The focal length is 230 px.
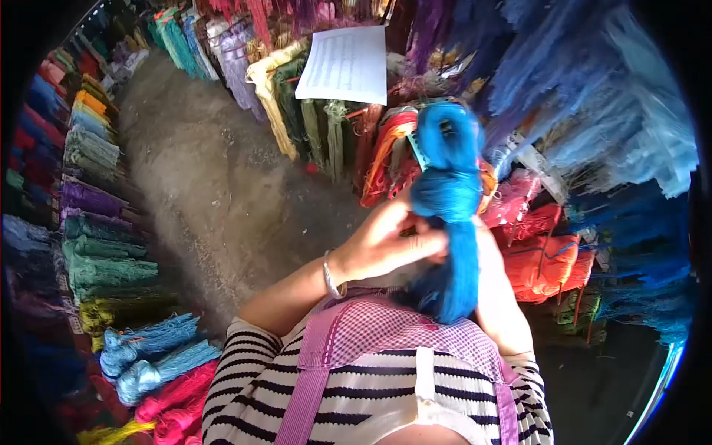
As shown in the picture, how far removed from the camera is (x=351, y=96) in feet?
1.510

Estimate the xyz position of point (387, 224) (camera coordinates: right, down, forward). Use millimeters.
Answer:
(35, 0, 230)

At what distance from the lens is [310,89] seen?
0.460 meters

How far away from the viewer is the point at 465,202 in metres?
0.176

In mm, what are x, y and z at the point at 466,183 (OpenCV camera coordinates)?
(93, -33, 168)

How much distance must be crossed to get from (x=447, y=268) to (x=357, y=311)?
11.2cm

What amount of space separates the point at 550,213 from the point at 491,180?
0.738 ft

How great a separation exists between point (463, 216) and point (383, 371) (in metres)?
0.162

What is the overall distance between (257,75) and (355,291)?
2.201 feet

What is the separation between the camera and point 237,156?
1446 millimetres

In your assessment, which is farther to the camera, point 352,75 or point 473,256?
point 352,75

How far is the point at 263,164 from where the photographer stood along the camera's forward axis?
56.83 inches

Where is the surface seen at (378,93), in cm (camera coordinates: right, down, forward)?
(5.9, -30.1, 46.7)

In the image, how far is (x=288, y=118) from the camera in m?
0.710

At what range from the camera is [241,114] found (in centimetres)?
156.9

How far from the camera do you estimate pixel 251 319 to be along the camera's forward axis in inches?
11.80

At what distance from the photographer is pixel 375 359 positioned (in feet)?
0.647

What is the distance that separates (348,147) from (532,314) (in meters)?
0.870

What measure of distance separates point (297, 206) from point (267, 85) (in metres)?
0.876
